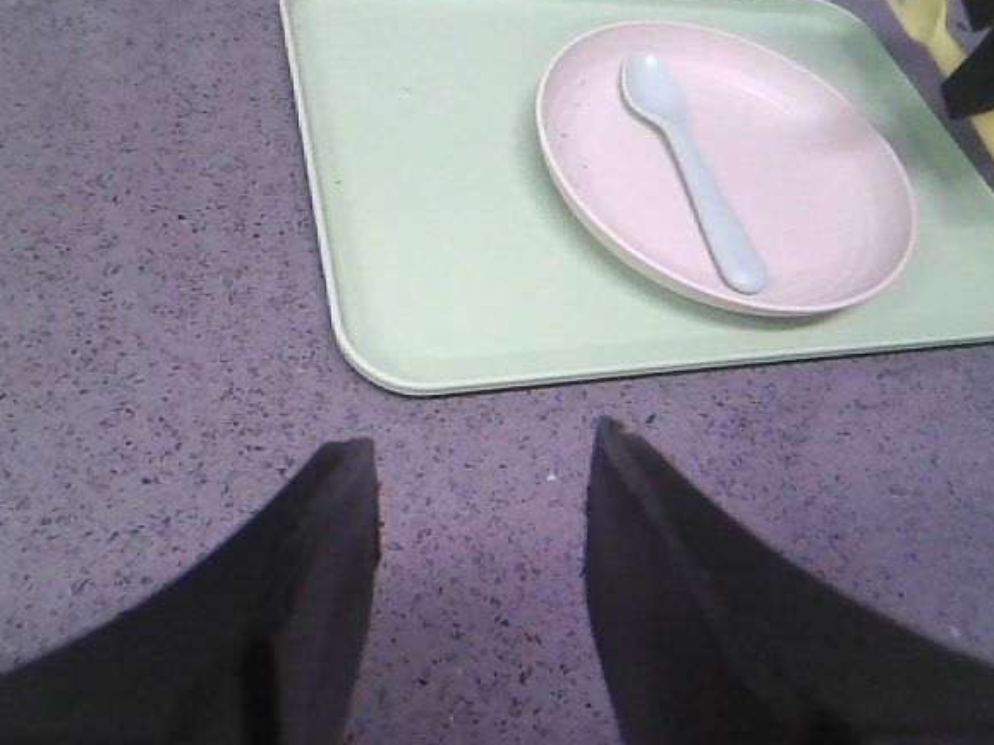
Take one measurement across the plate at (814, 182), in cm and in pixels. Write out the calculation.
Real span ~ 19.3 cm
Opposite edges: (543, 80), (905, 261)
Span in the image = sqrt((905 - 543)**2 + (261 - 80)**2) = 405 px
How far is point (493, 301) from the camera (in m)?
0.36
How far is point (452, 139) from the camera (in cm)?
41.8
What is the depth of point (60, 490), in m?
0.28
